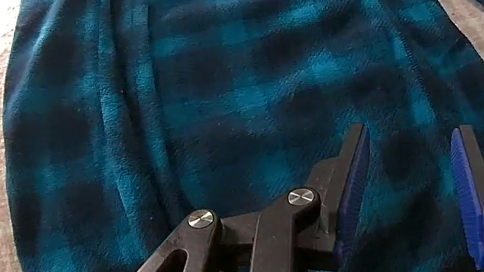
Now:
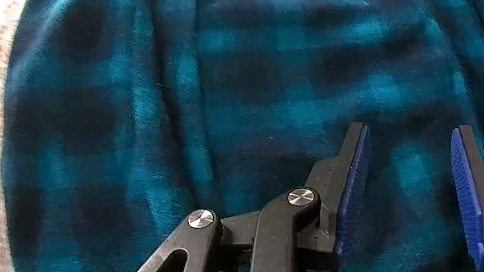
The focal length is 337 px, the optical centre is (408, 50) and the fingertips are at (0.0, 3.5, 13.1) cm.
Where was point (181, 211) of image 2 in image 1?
[141, 193]
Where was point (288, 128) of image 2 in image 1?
[235, 113]
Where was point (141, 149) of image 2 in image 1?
[109, 146]
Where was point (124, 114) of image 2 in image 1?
[95, 120]
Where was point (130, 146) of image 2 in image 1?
[102, 146]
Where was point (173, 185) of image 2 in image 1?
[134, 171]
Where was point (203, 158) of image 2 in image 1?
[160, 147]
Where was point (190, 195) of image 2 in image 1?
[149, 179]
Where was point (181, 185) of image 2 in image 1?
[141, 172]
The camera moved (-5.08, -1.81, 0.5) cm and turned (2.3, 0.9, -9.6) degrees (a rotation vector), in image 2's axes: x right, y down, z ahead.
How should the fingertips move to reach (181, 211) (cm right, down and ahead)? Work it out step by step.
Match in image 1: (141, 193)
Lens distortion: too large to triangulate
Depth by eye ~ 11.7 cm
Right of the camera ~ -10.6 cm
Down from the camera ~ 7.5 cm
From the fingertips = (right, down, depth) - fingertips = (-10.6, 7.5, 11.7) - (0.0, 3.5, 13.1) = (-10.6, 4.0, -1.4) cm
Between the fingers? no
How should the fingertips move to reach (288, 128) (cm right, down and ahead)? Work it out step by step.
Match in image 1: (235, 113)
Lens distortion: too large to triangulate
Depth by eye ~ 18.7 cm
Right of the camera ~ -7.1 cm
Down from the camera ~ 4.6 cm
From the fingertips = (right, down, depth) - fingertips = (-7.1, 4.6, 18.7) - (0.0, 3.5, 13.1) = (-7.1, 1.1, 5.6) cm
Between the fingers? no
